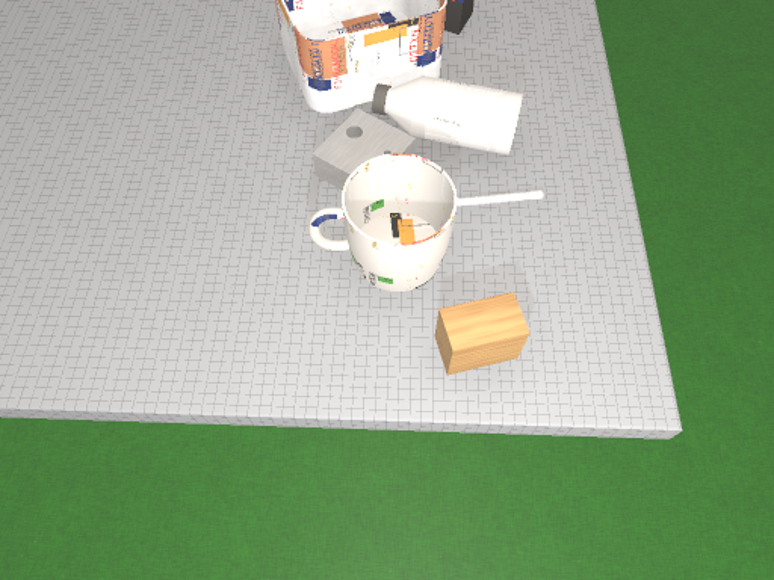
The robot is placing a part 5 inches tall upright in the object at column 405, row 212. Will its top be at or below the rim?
nope
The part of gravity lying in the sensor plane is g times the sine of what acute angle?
approx. 29°
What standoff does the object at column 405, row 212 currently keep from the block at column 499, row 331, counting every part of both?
approx. 2 inches
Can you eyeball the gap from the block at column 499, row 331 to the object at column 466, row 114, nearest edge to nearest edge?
approx. 7 inches
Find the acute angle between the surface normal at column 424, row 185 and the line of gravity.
approx. 88°
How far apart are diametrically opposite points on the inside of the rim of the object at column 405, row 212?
approx. 4 inches
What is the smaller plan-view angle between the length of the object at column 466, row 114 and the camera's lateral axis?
approx. 15°
